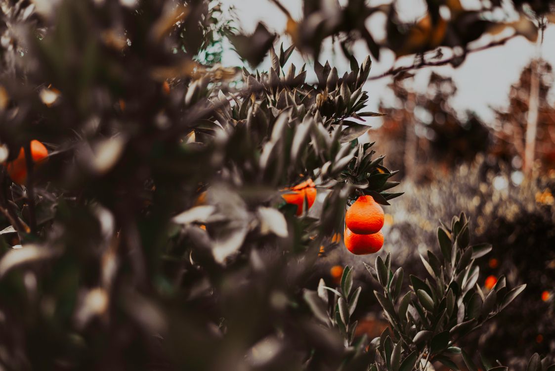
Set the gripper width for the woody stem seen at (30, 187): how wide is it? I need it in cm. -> About 1.0 centimetres, judging by the image.
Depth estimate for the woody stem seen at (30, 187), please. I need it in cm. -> Somewhere near 79.7 centimetres.
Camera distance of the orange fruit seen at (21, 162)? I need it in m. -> It's about 0.846 metres away.
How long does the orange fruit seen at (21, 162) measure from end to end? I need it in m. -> Around 0.072 metres, longest side.
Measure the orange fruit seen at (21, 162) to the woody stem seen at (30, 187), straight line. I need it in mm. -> Roughly 71 millimetres.
